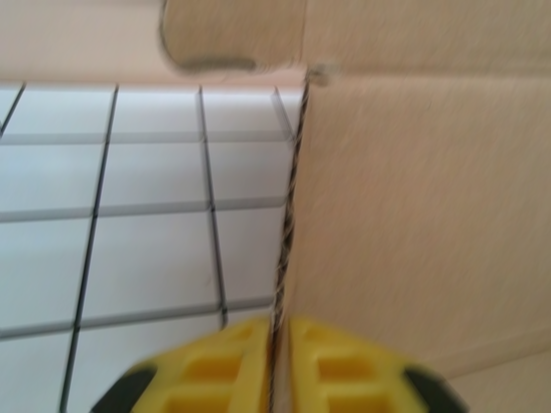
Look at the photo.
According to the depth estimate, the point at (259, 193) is 0.336 m from the camera.
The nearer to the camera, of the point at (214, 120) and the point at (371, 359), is the point at (371, 359).
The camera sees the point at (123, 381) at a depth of 0.060 m.
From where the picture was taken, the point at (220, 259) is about 0.281 m away.
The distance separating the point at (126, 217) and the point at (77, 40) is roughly 0.231 m.
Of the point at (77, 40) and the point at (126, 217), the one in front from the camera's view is the point at (126, 217).
